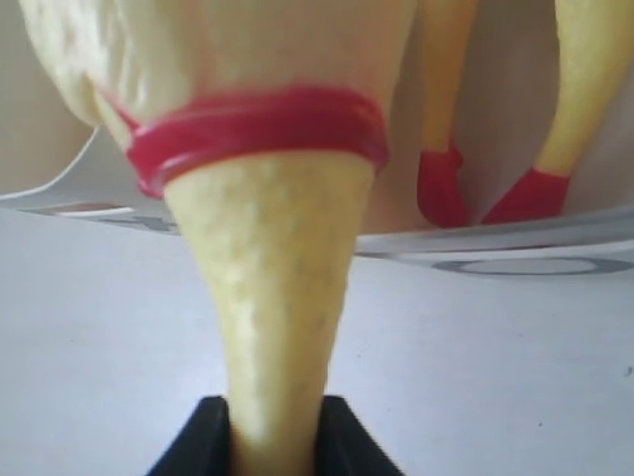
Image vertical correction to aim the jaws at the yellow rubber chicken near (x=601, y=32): up
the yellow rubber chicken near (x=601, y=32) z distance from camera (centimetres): 18.9
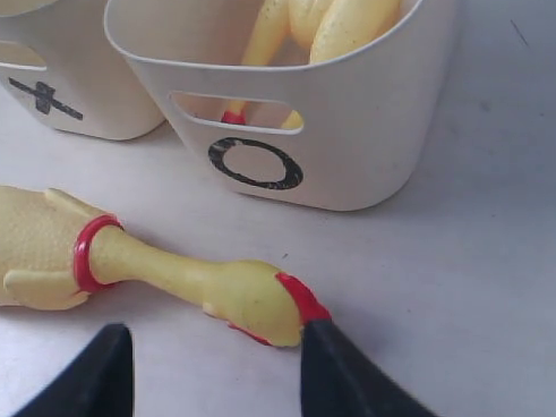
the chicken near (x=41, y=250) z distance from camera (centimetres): 36.0
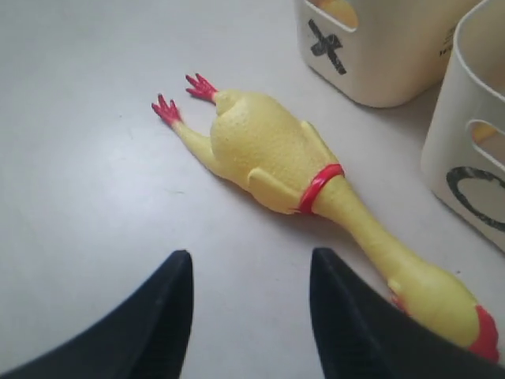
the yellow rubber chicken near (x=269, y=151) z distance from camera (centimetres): 32.1
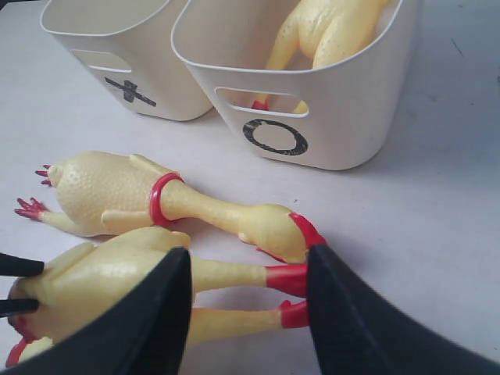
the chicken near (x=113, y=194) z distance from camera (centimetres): 36.2
